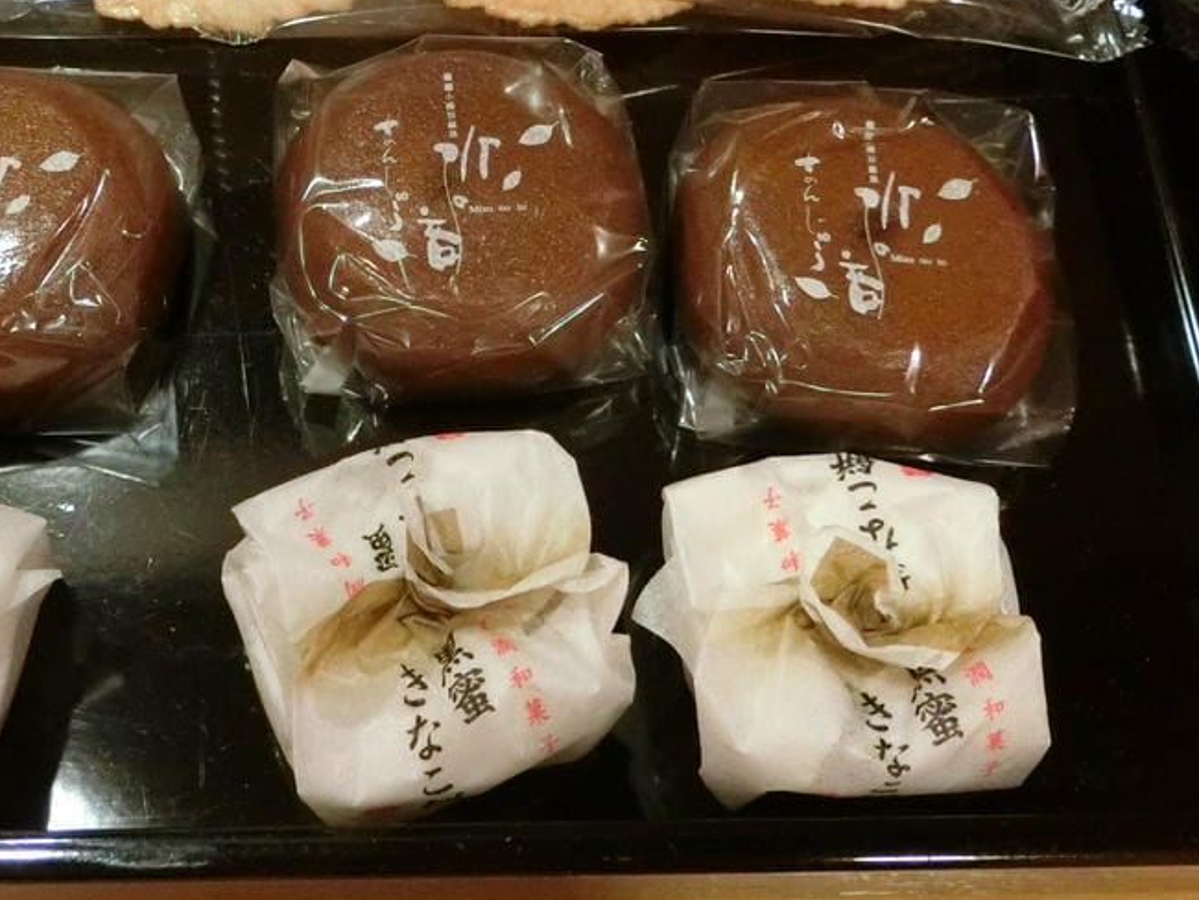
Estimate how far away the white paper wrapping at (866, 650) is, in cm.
23.6
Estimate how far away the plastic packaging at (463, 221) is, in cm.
26.8
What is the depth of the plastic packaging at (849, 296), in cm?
26.6
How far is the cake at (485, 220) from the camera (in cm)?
26.8
